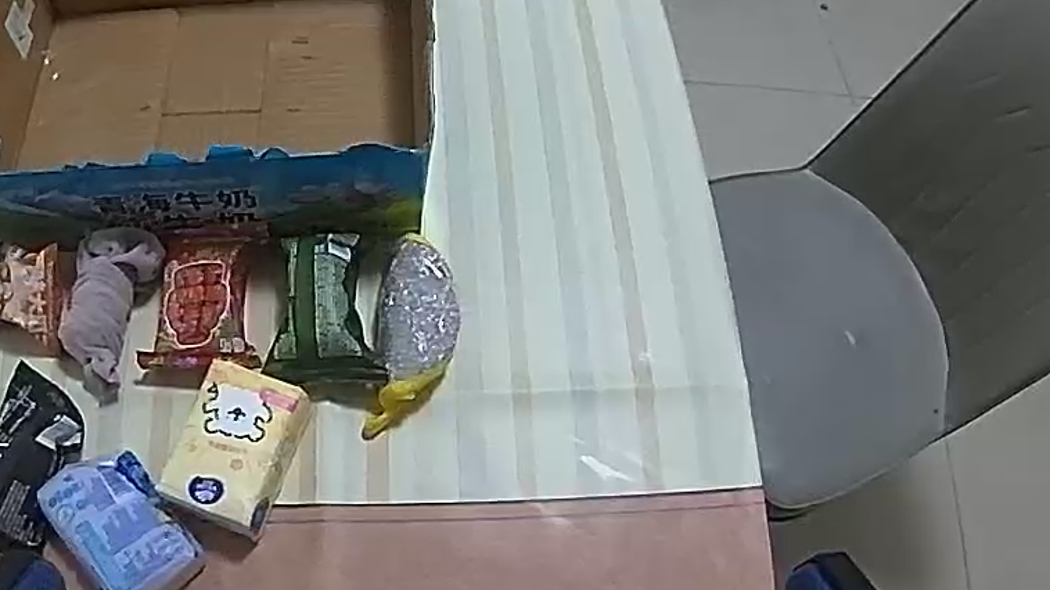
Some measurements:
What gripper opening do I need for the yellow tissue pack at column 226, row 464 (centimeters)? 6 centimeters
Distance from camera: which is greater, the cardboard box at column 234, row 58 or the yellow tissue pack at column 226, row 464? The cardboard box
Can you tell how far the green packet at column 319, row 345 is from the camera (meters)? 0.48 meters
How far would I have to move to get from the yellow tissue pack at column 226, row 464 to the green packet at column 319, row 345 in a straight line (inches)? 3 inches
